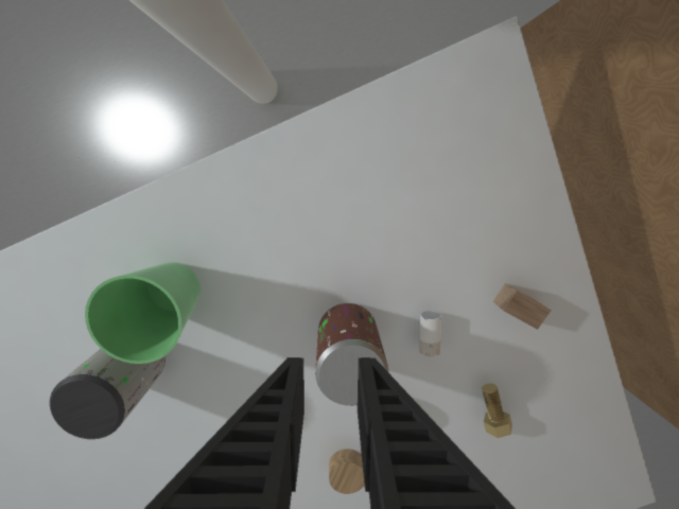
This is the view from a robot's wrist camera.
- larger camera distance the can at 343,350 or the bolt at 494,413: the bolt
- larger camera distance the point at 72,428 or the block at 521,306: the block at 521,306
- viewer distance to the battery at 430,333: 47cm
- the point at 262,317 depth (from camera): 49cm
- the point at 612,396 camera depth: 53cm
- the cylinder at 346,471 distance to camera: 52cm
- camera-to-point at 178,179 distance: 45cm
